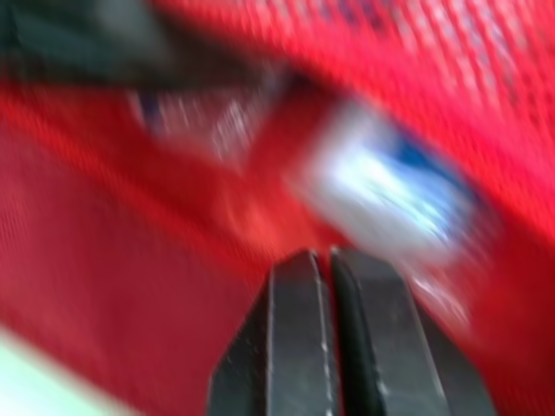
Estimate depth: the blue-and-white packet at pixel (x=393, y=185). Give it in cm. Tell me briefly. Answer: Around 10.0 cm.
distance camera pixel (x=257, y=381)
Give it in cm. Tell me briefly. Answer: 6.1 cm from the camera.
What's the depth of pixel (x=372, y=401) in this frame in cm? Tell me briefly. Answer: 6.0 cm from the camera.
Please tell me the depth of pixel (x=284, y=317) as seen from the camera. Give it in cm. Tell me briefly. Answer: It's 6.8 cm away.
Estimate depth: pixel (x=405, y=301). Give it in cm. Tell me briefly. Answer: Pixel (x=405, y=301) sits about 7.2 cm away.
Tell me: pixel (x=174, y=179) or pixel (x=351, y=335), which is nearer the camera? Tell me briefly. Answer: It looks like pixel (x=351, y=335) is nearer.
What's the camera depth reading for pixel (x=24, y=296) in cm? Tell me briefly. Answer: Depth: 10.8 cm.
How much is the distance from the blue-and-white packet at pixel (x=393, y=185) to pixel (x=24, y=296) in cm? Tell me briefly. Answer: About 7.9 cm, straight-line.
